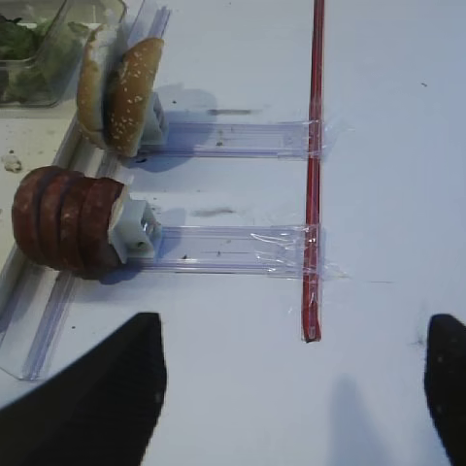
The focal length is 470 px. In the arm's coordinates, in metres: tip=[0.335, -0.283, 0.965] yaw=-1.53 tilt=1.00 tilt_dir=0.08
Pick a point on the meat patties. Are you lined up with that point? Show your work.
Meat patties: pixel (64, 222)
Where the gripper would land if it went straight down: (311, 457)
Gap right in the image ≈ -0.135 m
Gap up in the image ≈ 0.112 m
Image right, in the arm's axes = (cos(yaw), sin(yaw)) = (cos(-1.53), sin(-1.53)) = (0.041, -0.999)
Image up, in the arm's axes = (-sin(yaw), cos(yaw)) = (0.999, 0.041)
Move = gap right * image right + gap up * image up = -0.135 * (0.041, -0.999) + 0.112 * (0.999, 0.041) = (0.106, 0.139) m
New position = tip + move = (0.335, -0.283) + (0.106, 0.139) = (0.441, -0.144) m
Distance to move = sqrt(0.106^2 + 0.139^2) = 0.175 m
Lined up (within 0.02 m)? 0.175 >= 0.02, so no
